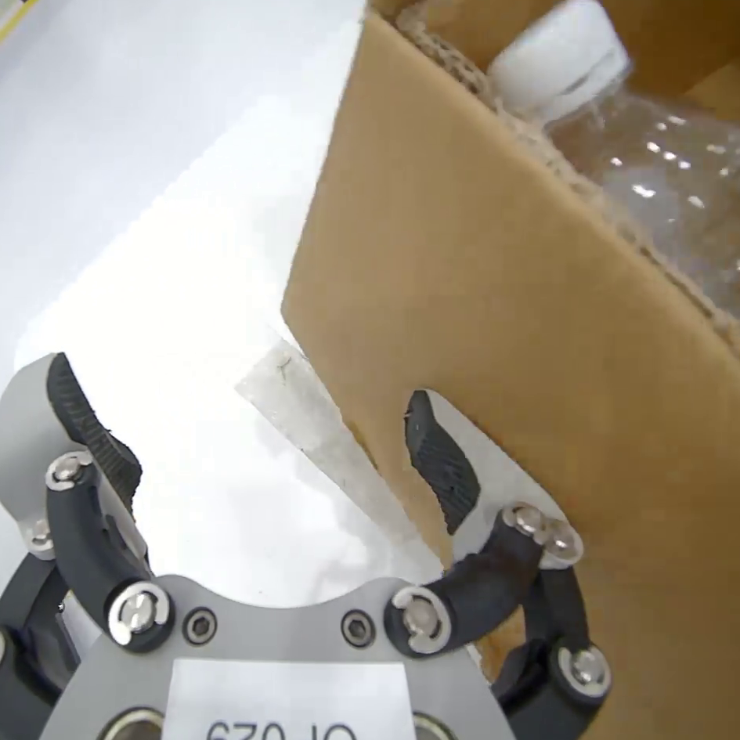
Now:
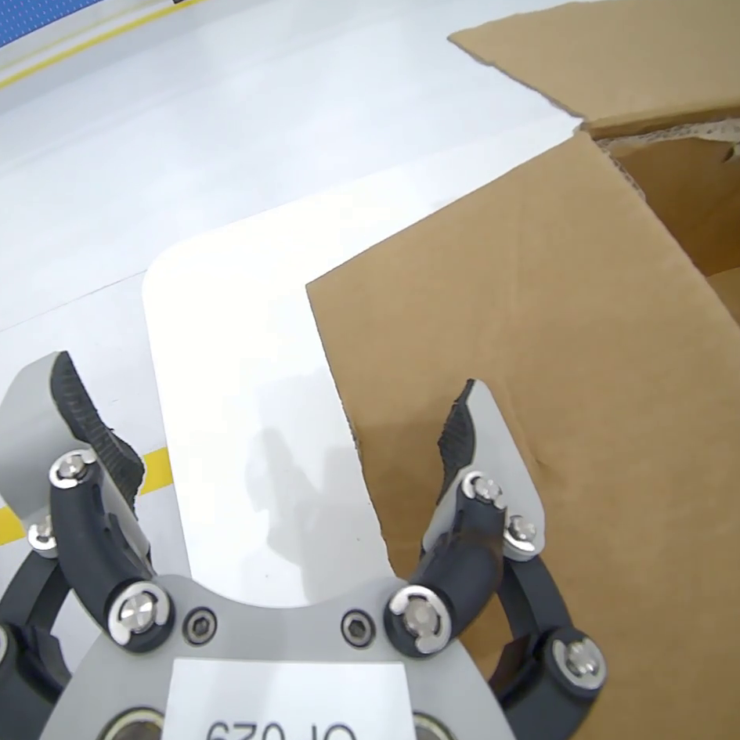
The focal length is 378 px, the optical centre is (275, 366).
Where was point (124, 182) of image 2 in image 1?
[47, 213]
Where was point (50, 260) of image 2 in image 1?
[13, 318]
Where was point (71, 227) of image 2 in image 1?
[18, 278]
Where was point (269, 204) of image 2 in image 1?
[189, 178]
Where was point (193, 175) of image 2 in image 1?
[107, 177]
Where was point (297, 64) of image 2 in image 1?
[165, 10]
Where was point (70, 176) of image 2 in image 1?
out of view
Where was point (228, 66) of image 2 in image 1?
[99, 43]
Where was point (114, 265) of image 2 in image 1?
[70, 300]
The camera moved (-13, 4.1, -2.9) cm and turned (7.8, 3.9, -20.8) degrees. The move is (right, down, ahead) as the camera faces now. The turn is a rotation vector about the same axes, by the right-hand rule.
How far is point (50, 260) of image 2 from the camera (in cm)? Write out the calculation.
Same point in image 1: (13, 318)
Lens distortion: too large to triangulate
Depth by eye ≈ 129.5 cm
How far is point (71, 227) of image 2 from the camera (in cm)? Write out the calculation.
Same point in image 1: (18, 278)
Lens distortion: small
Corrected for the turn = (18, 278) rotated by (-7.8, -3.9, 20.8) degrees = (30, 237)
Shift in x = 30 − 71 = -41 px
Pixels from centre = 30 − 275 = -245 px
Depth = (focal length × move right − pixels from centre × move ahead) / shift = (378 × (-13) − (-245) × (-2.9)) / (-41) = (-4914 − 710.5) / (-41) = -5624.5 / (-41) = 137.2 cm
